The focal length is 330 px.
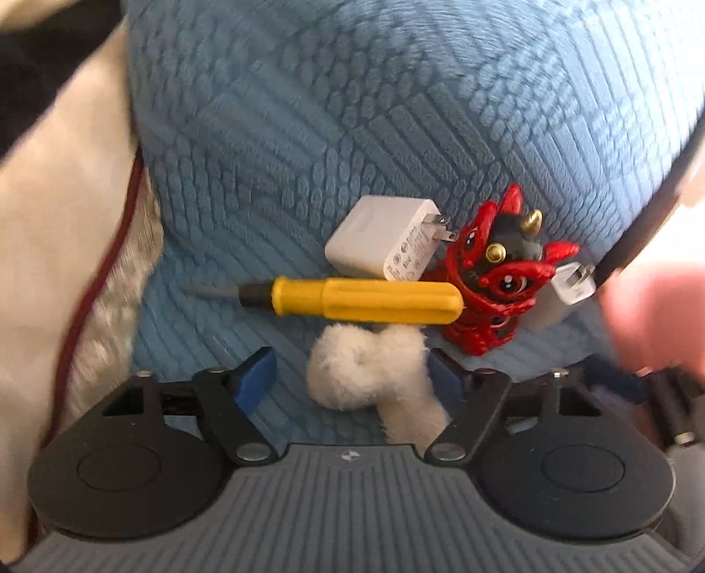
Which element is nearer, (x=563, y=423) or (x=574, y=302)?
(x=563, y=423)

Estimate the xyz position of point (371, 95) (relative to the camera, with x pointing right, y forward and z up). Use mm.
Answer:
(9, 143, 90)

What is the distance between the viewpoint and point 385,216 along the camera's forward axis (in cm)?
17.8

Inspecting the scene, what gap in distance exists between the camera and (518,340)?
20.7 centimetres

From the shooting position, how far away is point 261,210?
186 mm

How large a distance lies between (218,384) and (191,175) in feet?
0.43

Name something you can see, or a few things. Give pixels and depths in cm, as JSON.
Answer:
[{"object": "small white plug", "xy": [573, 287], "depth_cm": 19.1}, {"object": "white charger plug", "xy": [384, 245], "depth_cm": 17.0}, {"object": "yellow-handled screwdriver", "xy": [366, 301], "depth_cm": 16.1}, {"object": "blue textured cushion", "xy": [353, 132], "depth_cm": 15.9}]

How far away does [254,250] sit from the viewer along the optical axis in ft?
0.65

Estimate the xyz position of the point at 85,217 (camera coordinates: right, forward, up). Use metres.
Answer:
(-0.122, 0.112, 0.029)

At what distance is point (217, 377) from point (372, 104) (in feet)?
0.46

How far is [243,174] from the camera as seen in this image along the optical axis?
169mm

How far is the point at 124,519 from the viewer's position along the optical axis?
0.112 ft

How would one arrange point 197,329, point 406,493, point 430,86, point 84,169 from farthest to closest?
point 197,329
point 430,86
point 84,169
point 406,493

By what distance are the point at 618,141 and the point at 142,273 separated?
1.028 ft

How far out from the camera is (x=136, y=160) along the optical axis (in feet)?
0.50

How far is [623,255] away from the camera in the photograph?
21.4 centimetres

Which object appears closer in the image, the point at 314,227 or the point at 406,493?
the point at 406,493

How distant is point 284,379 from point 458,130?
165mm
